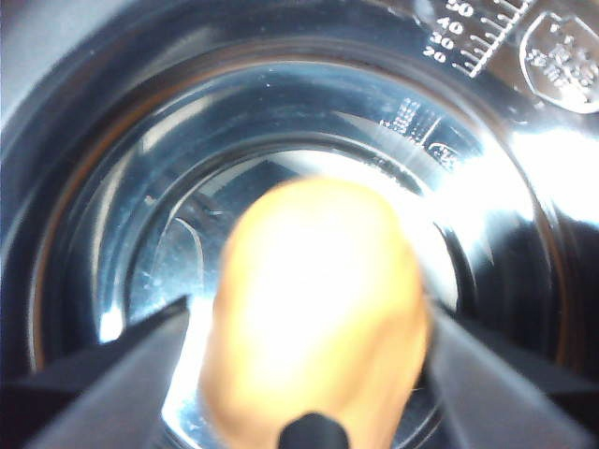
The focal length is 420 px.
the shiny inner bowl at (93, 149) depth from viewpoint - 6 in
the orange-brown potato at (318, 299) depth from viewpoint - 4 in
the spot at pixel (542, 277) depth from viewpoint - 6 in
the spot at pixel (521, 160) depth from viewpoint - 5 in
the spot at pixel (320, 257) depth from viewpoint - 4 in
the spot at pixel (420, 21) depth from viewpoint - 5 in
